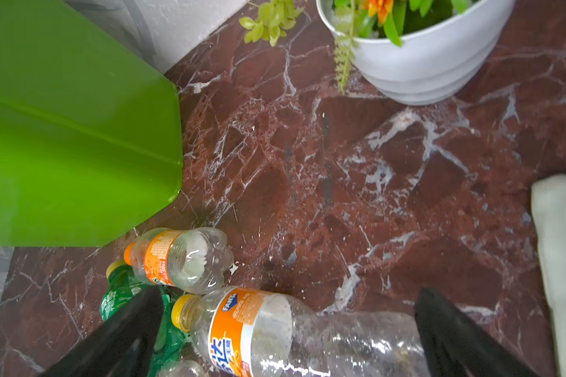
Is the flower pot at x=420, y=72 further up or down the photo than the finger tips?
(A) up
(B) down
(A) up
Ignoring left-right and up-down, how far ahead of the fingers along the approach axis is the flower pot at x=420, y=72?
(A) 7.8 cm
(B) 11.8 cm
(B) 11.8 cm
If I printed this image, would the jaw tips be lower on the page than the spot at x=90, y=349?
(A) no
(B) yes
(A) no
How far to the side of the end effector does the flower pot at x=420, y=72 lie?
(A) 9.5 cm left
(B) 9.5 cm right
(B) 9.5 cm right
